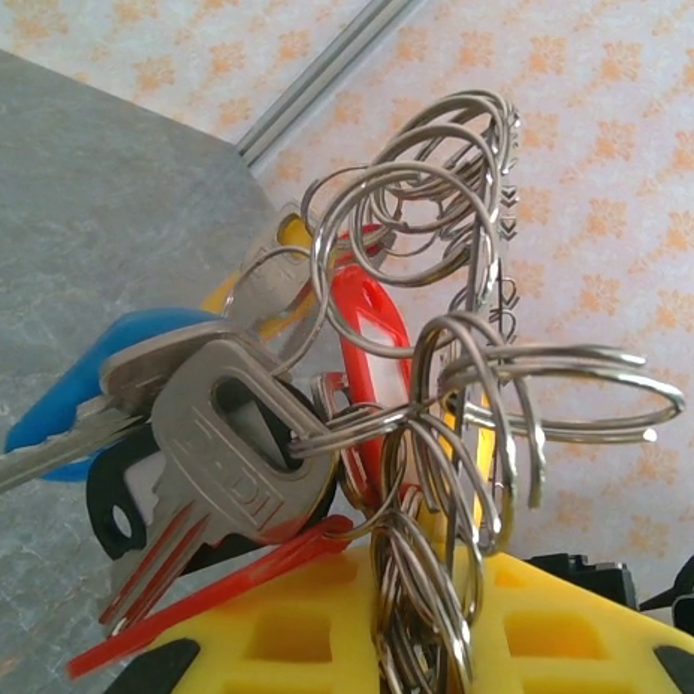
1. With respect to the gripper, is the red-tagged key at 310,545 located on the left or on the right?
left
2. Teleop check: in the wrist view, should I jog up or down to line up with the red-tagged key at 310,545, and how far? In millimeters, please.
up: 10
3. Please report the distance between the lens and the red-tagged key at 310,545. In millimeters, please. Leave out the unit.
86
